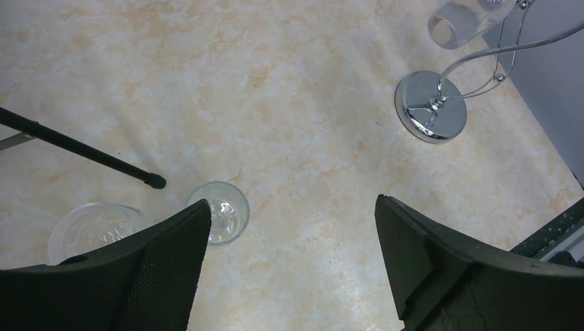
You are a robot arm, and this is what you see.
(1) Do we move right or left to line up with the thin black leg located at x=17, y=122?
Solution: From what I can see, left.
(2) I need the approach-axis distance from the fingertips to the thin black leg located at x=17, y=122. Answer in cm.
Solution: 11.2 cm in the pointing direction.
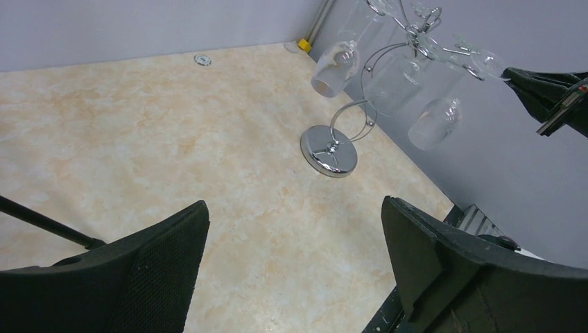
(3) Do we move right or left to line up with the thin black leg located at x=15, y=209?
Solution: From what I can see, left.
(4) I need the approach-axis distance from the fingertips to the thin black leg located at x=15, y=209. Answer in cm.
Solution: 7.9 cm in the pointing direction.
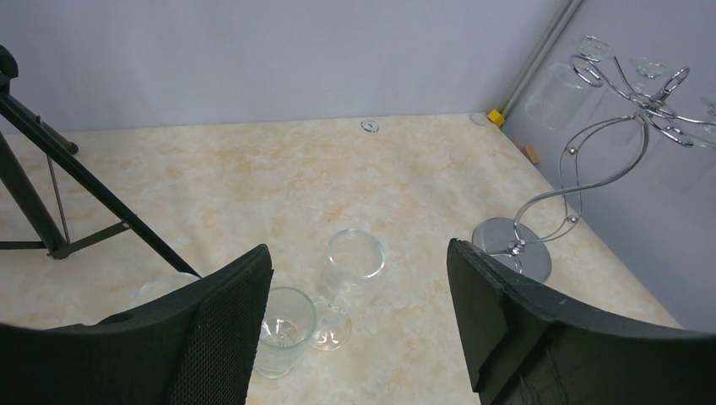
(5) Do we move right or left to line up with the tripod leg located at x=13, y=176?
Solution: From what I can see, left.
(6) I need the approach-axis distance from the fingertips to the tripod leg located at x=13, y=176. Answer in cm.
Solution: 15.8 cm in the pointing direction.
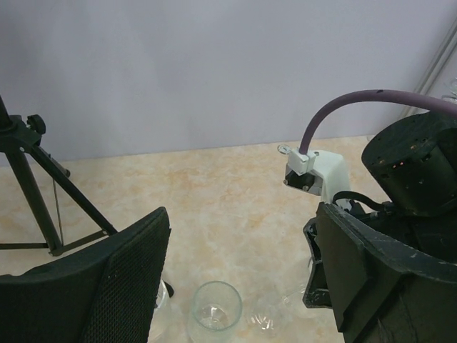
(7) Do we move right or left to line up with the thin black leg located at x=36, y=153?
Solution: From what I can see, left.
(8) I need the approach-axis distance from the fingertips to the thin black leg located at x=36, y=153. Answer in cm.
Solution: 16.7 cm in the pointing direction.
